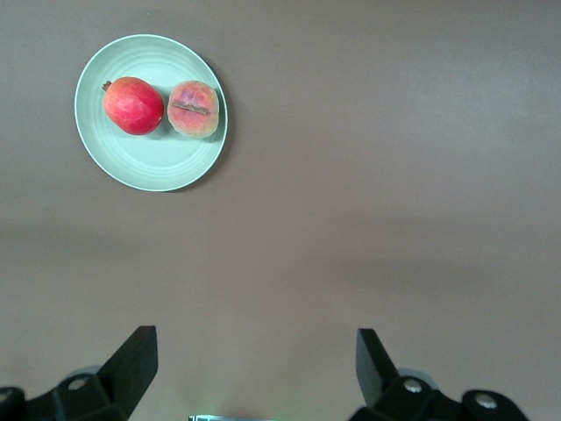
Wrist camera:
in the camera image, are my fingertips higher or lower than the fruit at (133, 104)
The fingertips are lower in the camera image.
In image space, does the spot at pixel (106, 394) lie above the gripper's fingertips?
No.
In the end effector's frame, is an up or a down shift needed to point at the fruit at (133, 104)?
Shift up.
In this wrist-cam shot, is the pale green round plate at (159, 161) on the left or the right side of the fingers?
left
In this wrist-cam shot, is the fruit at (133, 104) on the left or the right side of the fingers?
left
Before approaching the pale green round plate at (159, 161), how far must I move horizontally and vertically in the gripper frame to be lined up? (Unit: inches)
Shift 7.2 inches left and 3.8 inches up.
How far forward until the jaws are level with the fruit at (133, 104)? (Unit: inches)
12.4 inches or so.
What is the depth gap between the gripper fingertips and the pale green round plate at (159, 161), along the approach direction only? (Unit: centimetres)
39.2 centimetres from the fingertips.
